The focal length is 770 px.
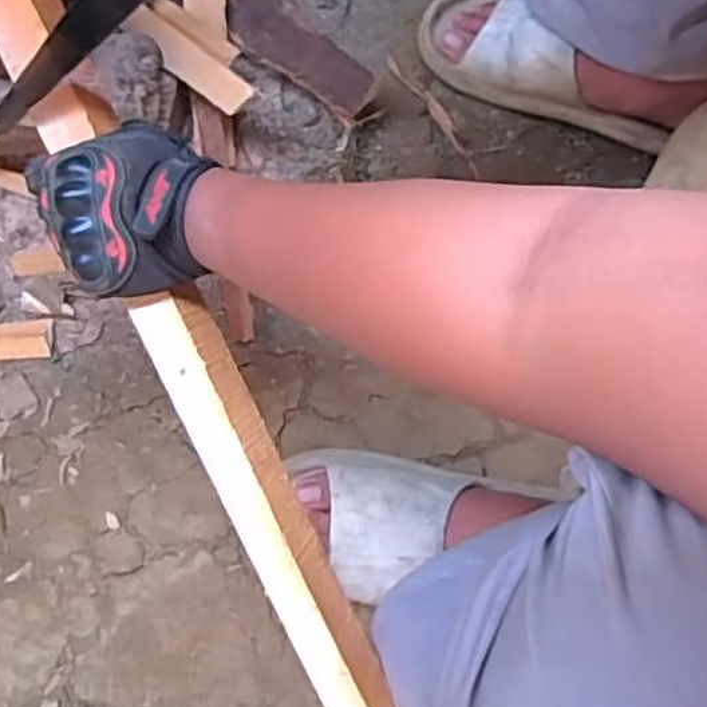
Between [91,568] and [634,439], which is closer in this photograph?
[634,439]

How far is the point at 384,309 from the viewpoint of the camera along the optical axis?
0.963 ft

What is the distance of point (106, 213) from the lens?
45.3 cm

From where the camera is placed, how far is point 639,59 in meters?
0.606

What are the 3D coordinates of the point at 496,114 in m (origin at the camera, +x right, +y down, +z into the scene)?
(0.141, -0.238, 0.747)

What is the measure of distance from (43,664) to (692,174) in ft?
2.247

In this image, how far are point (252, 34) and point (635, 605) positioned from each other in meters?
0.650

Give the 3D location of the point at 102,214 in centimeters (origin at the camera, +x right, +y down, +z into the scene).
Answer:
(-15.1, -8.5, 45.4)

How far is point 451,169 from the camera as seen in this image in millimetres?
747

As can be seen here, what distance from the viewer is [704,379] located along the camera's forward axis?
0.204 m

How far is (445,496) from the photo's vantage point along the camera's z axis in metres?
0.643

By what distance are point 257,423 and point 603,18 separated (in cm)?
41.9

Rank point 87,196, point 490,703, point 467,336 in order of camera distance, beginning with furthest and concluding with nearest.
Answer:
point 87,196 > point 467,336 > point 490,703

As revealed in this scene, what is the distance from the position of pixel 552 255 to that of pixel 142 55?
53.1cm

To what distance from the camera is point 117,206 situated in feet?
1.475

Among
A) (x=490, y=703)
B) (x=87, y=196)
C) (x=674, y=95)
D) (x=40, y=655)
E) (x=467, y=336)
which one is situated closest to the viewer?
(x=490, y=703)

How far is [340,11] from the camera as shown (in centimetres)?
75.0

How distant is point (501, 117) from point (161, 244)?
432mm

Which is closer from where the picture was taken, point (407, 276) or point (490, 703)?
point (490, 703)

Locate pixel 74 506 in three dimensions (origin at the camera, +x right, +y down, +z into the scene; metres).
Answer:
(-0.253, 0.135, 0.714)

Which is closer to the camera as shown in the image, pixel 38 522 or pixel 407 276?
pixel 407 276

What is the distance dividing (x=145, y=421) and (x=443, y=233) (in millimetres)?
496

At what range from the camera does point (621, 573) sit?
0.716 feet
